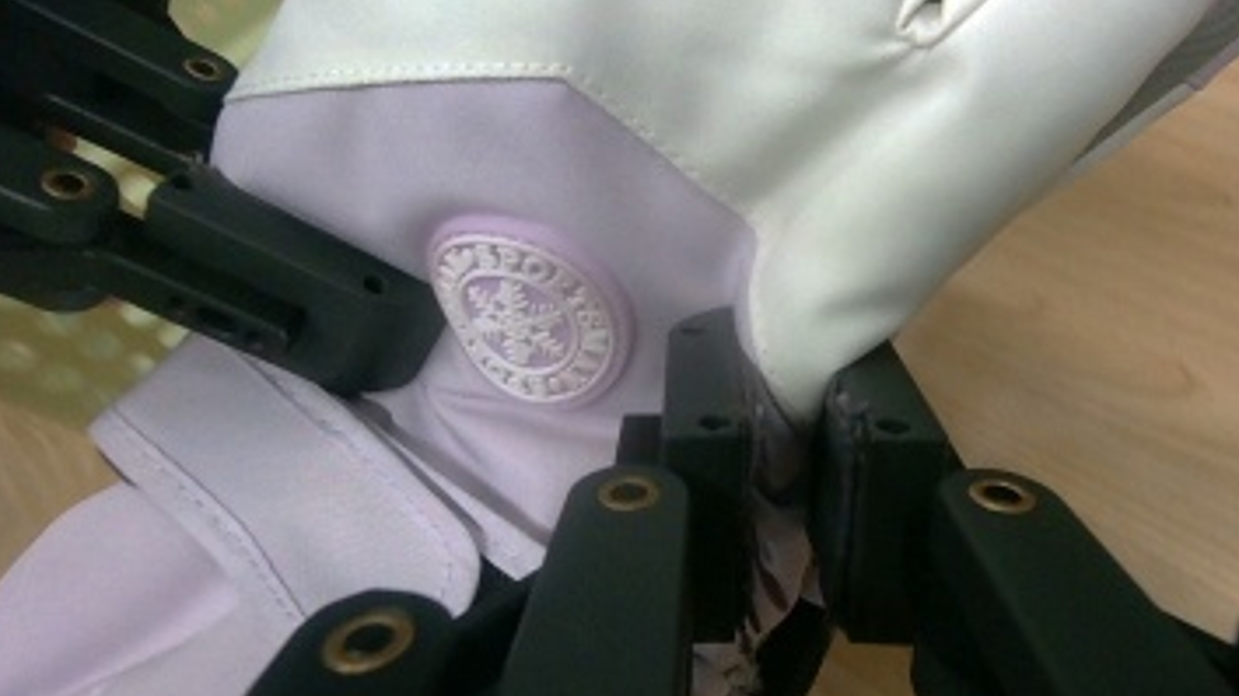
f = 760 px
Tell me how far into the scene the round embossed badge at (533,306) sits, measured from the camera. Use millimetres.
87 millimetres

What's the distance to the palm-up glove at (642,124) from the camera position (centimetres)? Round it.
8 centimetres

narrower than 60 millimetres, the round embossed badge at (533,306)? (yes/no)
yes

